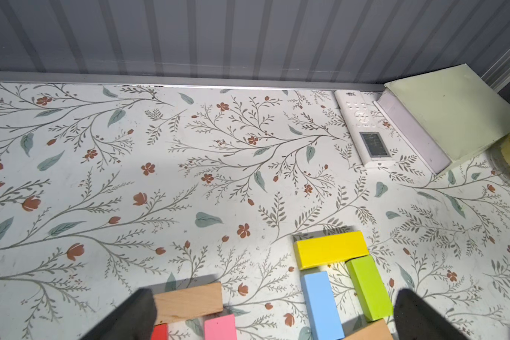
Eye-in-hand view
### Tell me the horizontal and vertical moves to align the end effector with the pink block at pixel (219, 329). Reply in plain English.
Aiming the tool tip at the pink block at pixel (219, 329) without moving forward requires 4.9 cm to the left and 15.1 cm down.

### How much higher or lower than the tool line is the plain tan block at pixel (187, 304), as seen by the wrist camera? Reply in plain English.
For the arm to point straight at the plain tan block at pixel (187, 304), its up/down shift in the gripper's own frame is 13.7 cm down.

### Is the yellow block at pixel (322, 250) right of the gripper or left of it? Reply in plain English.
With respect to the fingers, the yellow block at pixel (322, 250) is located on the right.

### Need to know: does aligning with the plain tan block at pixel (187, 304) require a leftward move of the jaws?
yes

### Do I correct left or right to get aligned with the light blue block at pixel (324, 319)? Reply in plain English.
Compared with the jaws, the light blue block at pixel (324, 319) is off to the right.

